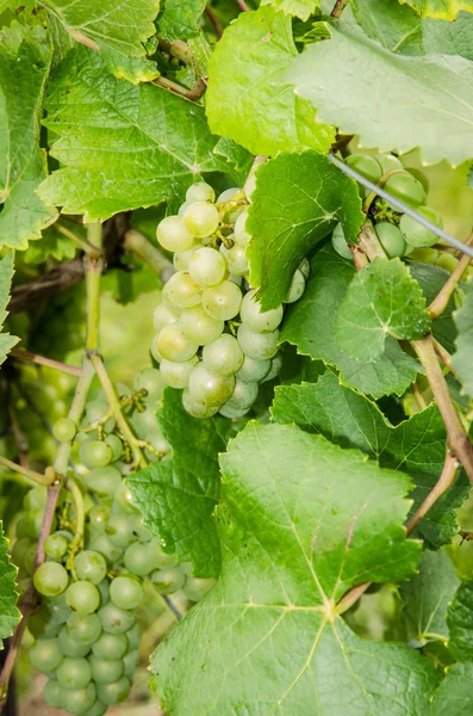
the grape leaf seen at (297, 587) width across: 0.108 m
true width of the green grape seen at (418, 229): 0.017 m
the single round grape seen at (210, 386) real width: 0.019 m
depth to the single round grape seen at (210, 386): 0.483 m
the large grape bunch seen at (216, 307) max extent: 0.099 m
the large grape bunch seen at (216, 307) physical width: 0.062 m
